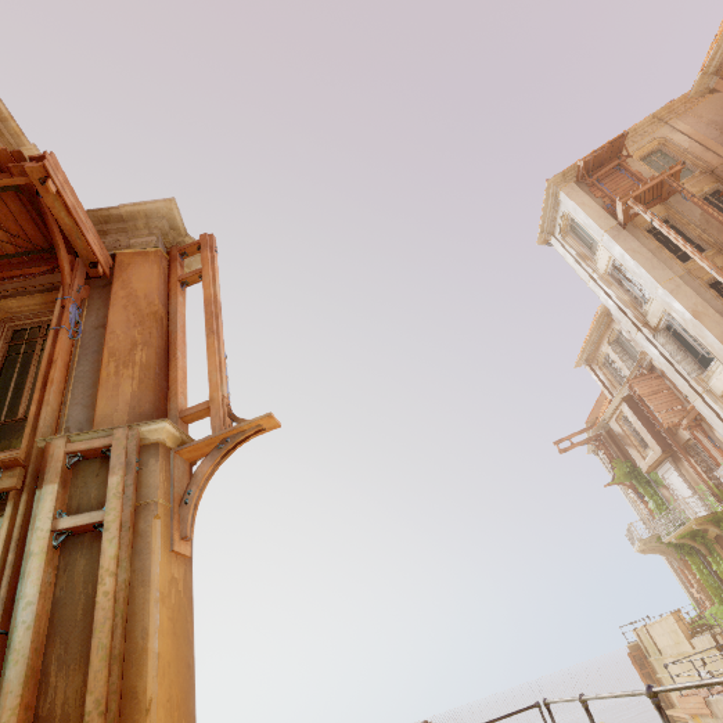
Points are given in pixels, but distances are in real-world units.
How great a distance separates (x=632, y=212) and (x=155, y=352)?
20.3 meters

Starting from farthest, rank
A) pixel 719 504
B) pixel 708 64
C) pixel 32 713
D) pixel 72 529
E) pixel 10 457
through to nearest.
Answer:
1. pixel 719 504
2. pixel 708 64
3. pixel 10 457
4. pixel 72 529
5. pixel 32 713

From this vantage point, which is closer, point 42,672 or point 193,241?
point 42,672

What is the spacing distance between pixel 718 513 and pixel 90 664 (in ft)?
92.8

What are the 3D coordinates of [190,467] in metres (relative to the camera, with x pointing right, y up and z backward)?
(-2.13, -1.34, -5.57)

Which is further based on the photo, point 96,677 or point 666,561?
point 666,561

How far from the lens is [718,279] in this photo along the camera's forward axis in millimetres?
15495

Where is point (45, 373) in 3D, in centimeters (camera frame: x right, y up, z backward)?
(-388, -16, -557)

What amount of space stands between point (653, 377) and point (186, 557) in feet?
90.1

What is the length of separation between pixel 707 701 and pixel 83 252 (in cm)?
1966

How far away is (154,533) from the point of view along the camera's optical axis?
445 cm

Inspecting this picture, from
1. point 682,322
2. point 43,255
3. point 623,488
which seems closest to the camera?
point 43,255

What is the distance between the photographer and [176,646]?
4055mm

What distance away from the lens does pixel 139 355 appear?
6176mm

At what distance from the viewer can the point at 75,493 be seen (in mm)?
4664

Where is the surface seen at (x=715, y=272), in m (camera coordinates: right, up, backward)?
(12.57, 3.12, -15.48)

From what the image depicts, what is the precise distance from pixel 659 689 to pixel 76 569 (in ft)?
16.9

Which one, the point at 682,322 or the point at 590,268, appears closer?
the point at 682,322

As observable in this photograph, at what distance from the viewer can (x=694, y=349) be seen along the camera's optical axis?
1758 centimetres

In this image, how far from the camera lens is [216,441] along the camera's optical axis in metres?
5.32

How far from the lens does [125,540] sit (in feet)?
13.8

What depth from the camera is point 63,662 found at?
3.68 m

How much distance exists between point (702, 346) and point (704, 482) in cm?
1075
